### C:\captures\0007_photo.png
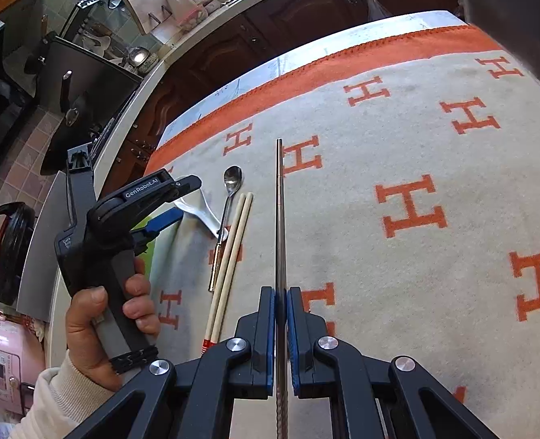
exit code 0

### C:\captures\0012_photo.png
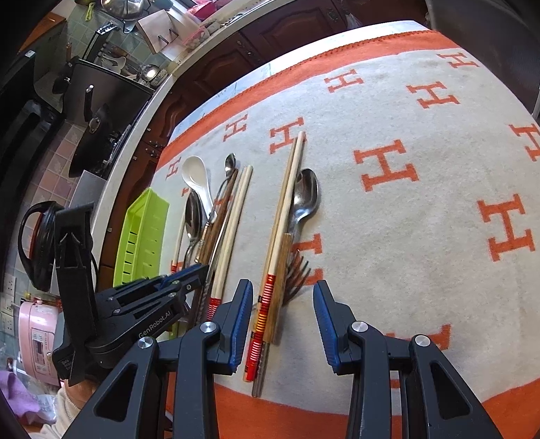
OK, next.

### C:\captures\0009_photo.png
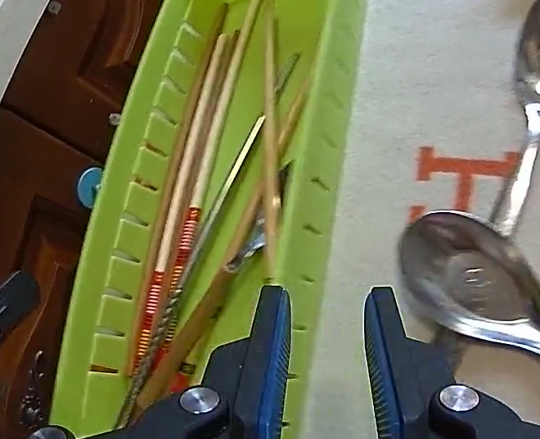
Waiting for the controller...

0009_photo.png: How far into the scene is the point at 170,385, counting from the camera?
0.243 metres
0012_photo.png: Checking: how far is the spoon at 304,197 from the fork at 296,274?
0.064 metres
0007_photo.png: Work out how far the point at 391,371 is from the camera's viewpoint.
0.058 metres
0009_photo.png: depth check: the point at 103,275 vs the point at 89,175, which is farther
the point at 89,175
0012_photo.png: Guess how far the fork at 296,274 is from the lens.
0.165 metres
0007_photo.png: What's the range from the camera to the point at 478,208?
0.127 metres
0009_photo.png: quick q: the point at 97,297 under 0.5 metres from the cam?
yes
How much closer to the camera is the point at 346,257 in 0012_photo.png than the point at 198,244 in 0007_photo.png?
0.129 metres
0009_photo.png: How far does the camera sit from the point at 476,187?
0.201 metres
